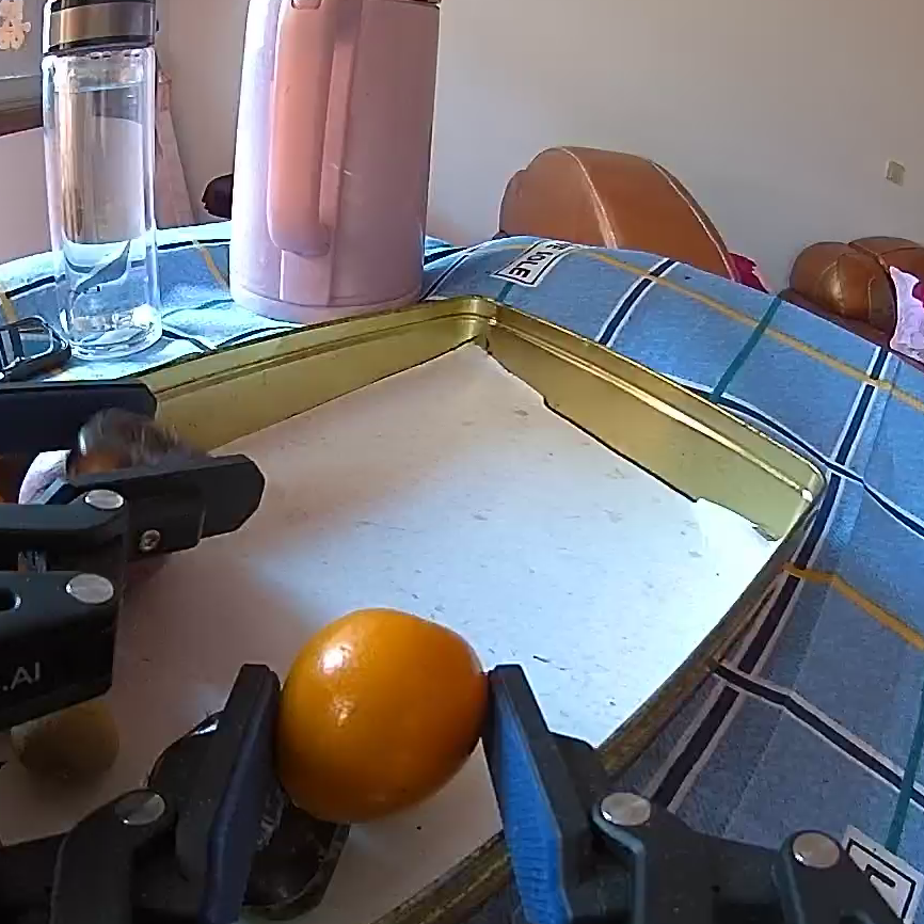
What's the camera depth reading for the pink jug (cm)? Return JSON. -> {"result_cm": 28.9}
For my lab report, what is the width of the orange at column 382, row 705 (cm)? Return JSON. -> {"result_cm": 3.4}
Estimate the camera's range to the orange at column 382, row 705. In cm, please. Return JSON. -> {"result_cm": 10.1}
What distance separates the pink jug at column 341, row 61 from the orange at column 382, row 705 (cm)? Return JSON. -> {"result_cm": 33.1}
